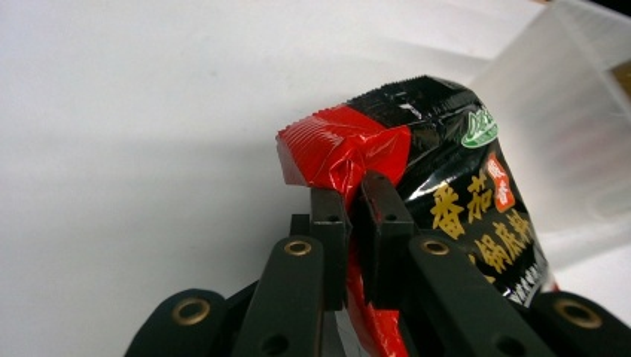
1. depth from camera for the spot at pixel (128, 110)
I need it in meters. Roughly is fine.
approximately 0.16 meters
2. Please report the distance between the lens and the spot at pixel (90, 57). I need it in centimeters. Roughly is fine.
approximately 16 centimeters
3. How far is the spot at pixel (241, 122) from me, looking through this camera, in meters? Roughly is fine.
approximately 0.18 meters
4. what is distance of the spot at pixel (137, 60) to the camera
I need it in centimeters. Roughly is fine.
approximately 17 centimeters
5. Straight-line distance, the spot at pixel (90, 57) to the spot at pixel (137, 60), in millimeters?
approximately 21 millimeters
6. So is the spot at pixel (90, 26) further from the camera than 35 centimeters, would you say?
no
